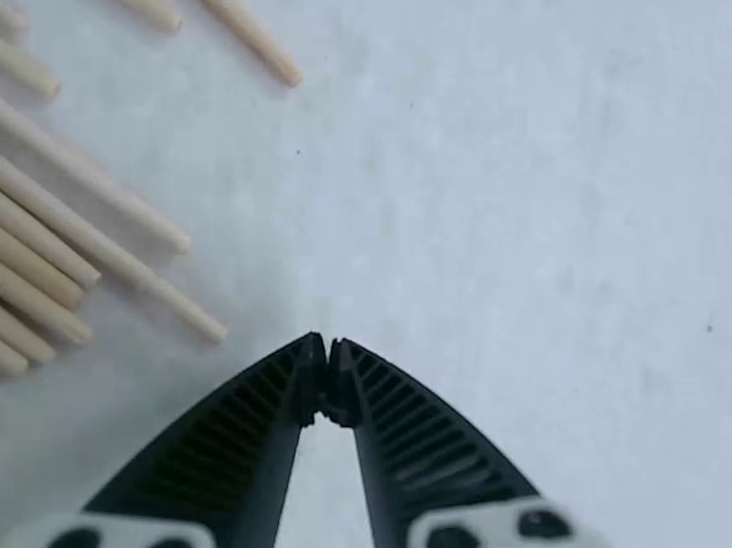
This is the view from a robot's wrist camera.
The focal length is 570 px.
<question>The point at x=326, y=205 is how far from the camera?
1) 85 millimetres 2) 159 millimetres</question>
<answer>2</answer>
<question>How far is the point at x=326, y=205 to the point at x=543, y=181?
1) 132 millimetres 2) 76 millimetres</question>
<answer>2</answer>
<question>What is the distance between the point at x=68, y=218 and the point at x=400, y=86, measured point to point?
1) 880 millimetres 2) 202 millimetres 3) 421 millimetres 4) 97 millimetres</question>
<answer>4</answer>
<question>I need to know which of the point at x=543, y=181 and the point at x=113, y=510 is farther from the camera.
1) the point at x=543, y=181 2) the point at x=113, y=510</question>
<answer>1</answer>
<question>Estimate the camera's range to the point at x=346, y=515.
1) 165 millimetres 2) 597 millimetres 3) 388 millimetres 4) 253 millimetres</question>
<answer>1</answer>
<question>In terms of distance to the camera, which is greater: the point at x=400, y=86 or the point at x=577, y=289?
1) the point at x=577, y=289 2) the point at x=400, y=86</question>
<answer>1</answer>
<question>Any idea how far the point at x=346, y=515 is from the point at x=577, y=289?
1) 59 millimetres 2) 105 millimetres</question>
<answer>2</answer>
